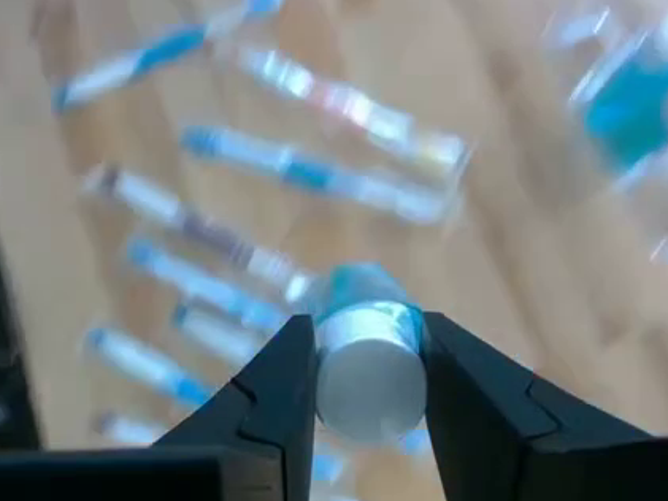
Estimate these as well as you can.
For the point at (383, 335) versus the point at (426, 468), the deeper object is the point at (426, 468).
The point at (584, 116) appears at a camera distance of 35.6 centimeters.
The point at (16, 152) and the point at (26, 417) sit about 18.2 centimeters from each other.
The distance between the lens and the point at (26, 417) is 32.5 centimeters.
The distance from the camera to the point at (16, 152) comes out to 35.8 centimeters.
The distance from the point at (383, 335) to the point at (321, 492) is 26.7 centimeters.
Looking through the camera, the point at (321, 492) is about 32.1 centimeters away.
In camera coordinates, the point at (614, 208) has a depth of 34.3 centimeters.
